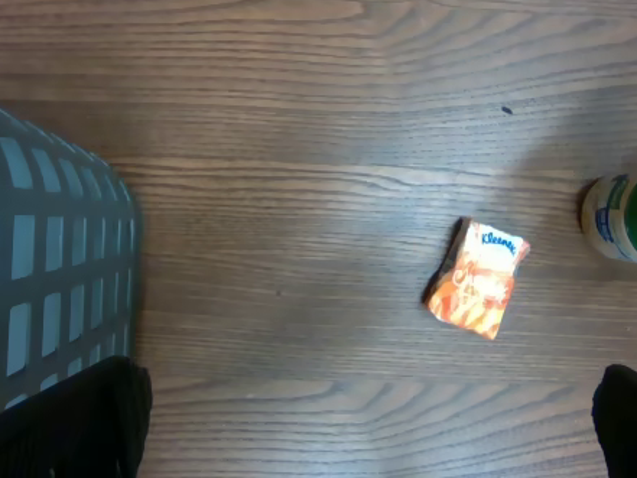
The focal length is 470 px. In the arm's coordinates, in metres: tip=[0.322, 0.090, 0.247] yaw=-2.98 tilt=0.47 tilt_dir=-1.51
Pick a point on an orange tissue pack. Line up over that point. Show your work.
Orange tissue pack: pixel (471, 289)
Spot straight below the gripper: (349, 269)
Offset right in the image ≈ 0.083 m
Offset up in the image ≈ -0.011 m
Image right, in the arm's axes = (cos(yaw), sin(yaw)) = (cos(-2.98), sin(-2.98)) = (-0.987, -0.161)
Image up, in the arm's axes = (-sin(yaw), cos(yaw)) = (0.161, -0.987)
Move = offset right × image right + offset up × image up = 0.083 × (-0.987, -0.161) + (-0.011) × (0.161, -0.987) = (-0.084, -0.003) m
Target = tip + move = (0.322, 0.090) + (-0.084, -0.003) = (0.238, 0.087) m
Distance to move = √((-0.084)² + (-0.003)²) = 0.084 m
Lined up before moving (within 0.02 m)? 0.084 ≥ 0.02, so no
